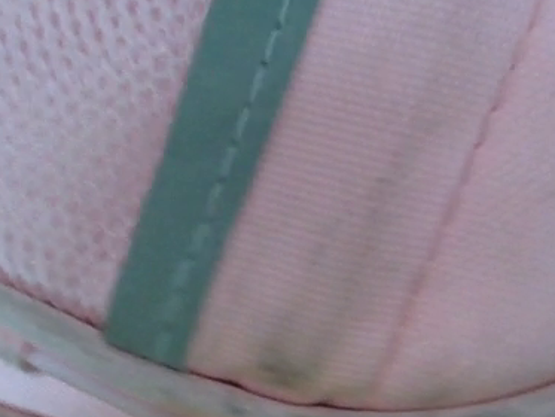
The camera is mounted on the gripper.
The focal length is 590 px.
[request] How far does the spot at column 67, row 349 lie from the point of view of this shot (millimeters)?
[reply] 68 mm
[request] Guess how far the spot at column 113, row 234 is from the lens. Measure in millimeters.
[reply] 67 mm
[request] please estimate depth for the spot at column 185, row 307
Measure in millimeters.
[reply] 66 mm
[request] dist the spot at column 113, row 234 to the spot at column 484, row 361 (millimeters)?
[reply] 44 mm
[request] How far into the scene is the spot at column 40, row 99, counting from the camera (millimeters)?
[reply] 66 mm
